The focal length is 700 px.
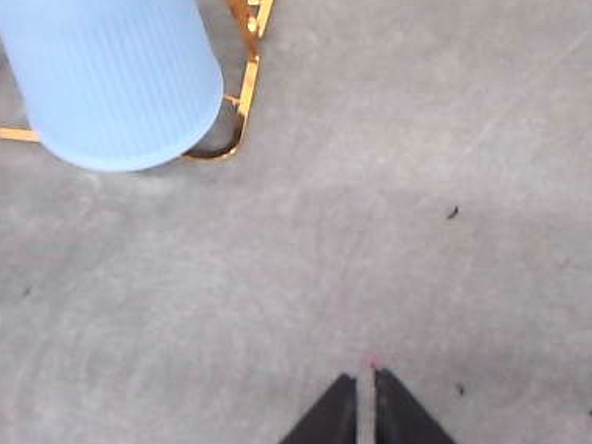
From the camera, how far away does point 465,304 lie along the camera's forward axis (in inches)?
11.68

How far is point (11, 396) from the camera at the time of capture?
31.0 cm

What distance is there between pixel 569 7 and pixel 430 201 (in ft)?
0.445

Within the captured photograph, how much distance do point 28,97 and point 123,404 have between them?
128mm

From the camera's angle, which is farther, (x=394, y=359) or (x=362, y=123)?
(x=362, y=123)

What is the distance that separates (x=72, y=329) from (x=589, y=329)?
0.222 meters

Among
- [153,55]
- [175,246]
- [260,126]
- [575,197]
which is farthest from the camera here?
[260,126]

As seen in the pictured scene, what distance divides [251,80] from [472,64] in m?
0.113

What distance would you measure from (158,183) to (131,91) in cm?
8.4

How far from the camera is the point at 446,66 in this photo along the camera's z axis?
0.353m

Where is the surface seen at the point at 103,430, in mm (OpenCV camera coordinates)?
(-78, 85, 297)

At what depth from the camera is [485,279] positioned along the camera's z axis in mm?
300

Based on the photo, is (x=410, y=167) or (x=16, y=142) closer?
(x=410, y=167)

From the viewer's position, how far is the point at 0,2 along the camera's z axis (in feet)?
0.797

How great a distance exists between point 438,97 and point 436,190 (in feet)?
0.174

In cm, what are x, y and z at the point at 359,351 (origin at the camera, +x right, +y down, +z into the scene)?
(2.7, 5.5, 29.5)

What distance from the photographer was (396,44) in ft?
1.193

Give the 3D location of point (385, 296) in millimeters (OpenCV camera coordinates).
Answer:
(39, 33, 304)

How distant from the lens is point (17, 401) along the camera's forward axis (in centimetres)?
30.9

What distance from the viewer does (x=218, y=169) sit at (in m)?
0.346

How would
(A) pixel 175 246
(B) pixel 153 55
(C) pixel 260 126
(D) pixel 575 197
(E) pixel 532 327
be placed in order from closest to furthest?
(B) pixel 153 55, (E) pixel 532 327, (D) pixel 575 197, (A) pixel 175 246, (C) pixel 260 126

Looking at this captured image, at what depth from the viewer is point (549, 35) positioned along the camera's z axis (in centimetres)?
35.2

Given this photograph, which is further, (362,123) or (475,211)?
(362,123)
